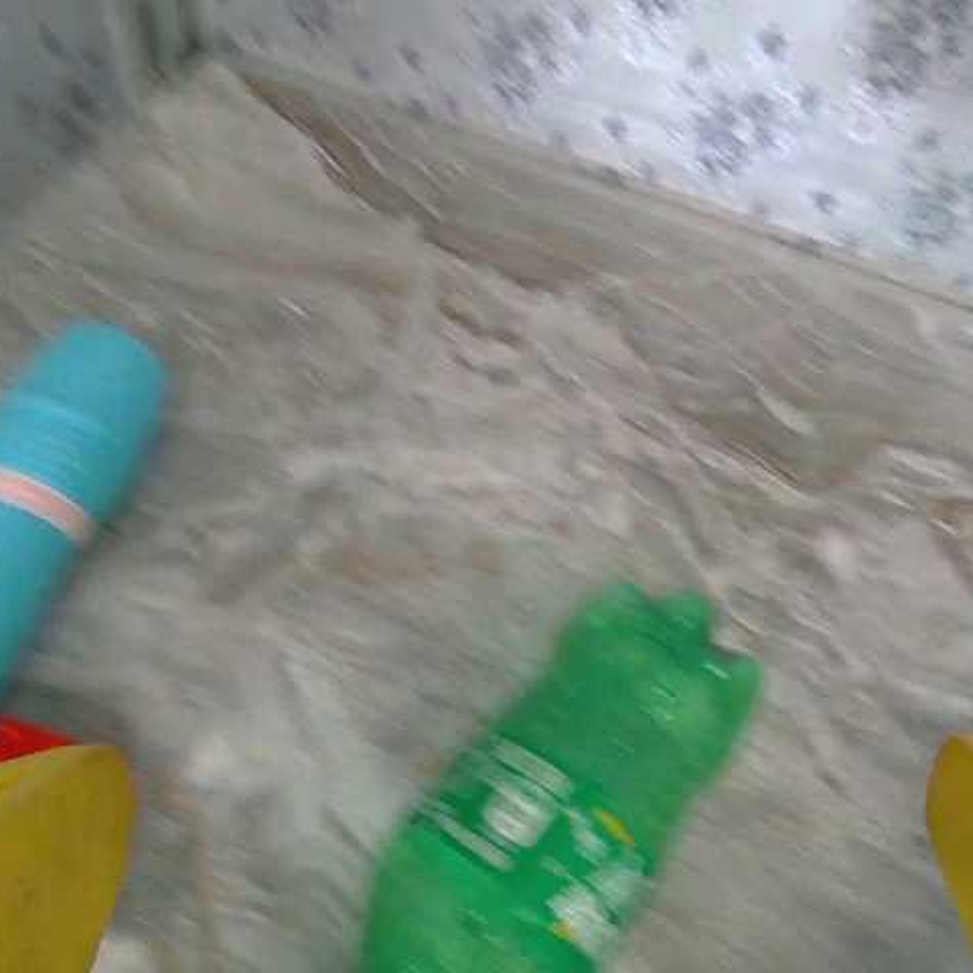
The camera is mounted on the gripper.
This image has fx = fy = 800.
Query: Suppose the picture is spun 180°: on which side of the long turquoise pen-like tube at (x=61, y=446) does the green label at (x=507, y=805) land, left or right?
Result: left
Query: Turn the picture a quarter turn clockwise: would the long turquoise pen-like tube at (x=61, y=446) be below or above the green label at (x=507, y=805)?
Result: above
Query: Does a band rising from the image's bottom edge touch the green label at (x=507, y=805) before it touches the long turquoise pen-like tube at (x=61, y=446)?
Result: yes
Query: Suppose you tipped the photo onto its side so its top edge faced right. Which of the long turquoise pen-like tube at (x=61, y=446) or the green label at (x=507, y=805) would sit nearer the left edge?
Result: the green label
